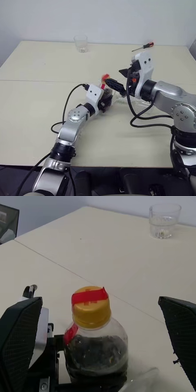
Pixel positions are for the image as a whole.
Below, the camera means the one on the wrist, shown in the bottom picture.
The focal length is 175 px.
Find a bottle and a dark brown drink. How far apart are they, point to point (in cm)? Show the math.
Bottle: pixel (94, 343), depth ≈ 13.9 cm
Dark brown drink: pixel (96, 355), depth ≈ 14.1 cm
Gap across the image ≈ 1.0 cm
Depth gap = 14.1 - 13.9 = 0.2 cm
Straight-line distance = √(gap across the image² + depth gap²) = √(1.0² + 0.2²) = 1.0 cm
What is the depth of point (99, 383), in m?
0.150
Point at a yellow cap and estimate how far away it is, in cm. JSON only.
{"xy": [91, 305], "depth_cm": 12.2}
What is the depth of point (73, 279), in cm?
43.2
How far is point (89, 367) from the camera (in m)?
0.143
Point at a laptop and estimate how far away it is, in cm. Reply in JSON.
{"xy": [3, 221], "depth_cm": 99.3}
